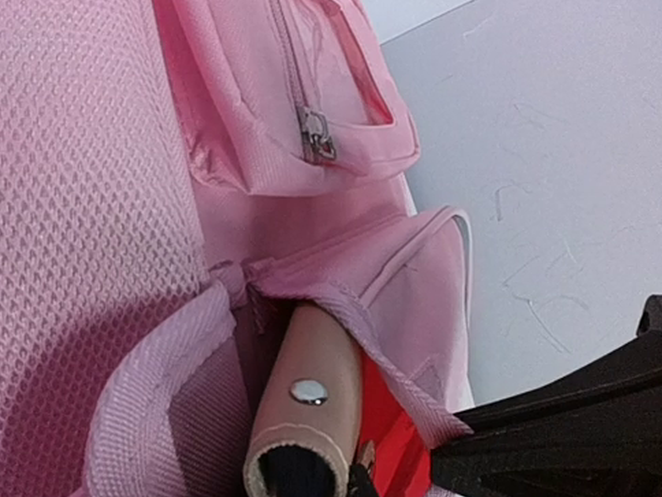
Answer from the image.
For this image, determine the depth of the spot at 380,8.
0.594 metres.
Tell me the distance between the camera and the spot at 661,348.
0.109 metres.
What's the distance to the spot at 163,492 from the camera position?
0.067 metres.
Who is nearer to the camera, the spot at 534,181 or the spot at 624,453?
The spot at 624,453.
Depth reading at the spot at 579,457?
0.096 metres.
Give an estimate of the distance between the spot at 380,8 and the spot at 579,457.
0.630 metres.
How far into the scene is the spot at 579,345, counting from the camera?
0.574 metres.
